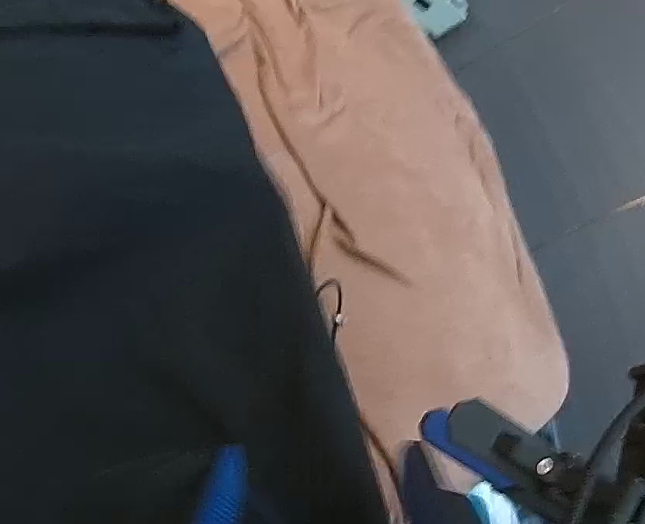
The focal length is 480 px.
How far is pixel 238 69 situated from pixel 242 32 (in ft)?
0.176

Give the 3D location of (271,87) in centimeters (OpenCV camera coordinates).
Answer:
(-3.8, -13.6, 35.4)

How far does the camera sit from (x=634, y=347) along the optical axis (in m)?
1.120

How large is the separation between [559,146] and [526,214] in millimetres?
239

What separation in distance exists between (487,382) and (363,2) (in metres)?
0.461

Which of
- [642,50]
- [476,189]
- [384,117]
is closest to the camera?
[384,117]

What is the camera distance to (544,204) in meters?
1.330

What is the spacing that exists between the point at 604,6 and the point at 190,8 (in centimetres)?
144.1

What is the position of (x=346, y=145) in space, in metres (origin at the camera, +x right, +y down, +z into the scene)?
(0.019, -0.096, 0.387)

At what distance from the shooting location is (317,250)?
1.016 ft

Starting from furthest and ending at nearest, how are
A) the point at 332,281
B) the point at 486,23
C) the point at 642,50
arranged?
the point at 486,23 > the point at 642,50 > the point at 332,281

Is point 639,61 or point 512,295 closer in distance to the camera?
point 512,295

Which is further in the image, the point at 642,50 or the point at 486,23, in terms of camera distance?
the point at 486,23

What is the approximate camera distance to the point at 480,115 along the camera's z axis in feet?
4.840

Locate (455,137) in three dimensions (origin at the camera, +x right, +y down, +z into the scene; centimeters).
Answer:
(16.9, -16.2, 58.8)

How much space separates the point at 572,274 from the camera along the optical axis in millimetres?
1262

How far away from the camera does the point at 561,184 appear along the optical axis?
129.4 cm

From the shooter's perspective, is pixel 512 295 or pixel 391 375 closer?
pixel 391 375

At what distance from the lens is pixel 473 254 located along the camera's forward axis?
47.4cm

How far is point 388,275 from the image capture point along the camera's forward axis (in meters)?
0.353

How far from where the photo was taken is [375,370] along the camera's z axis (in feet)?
0.981

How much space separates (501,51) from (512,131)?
0.955 ft

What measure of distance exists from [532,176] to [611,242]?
1.030 ft
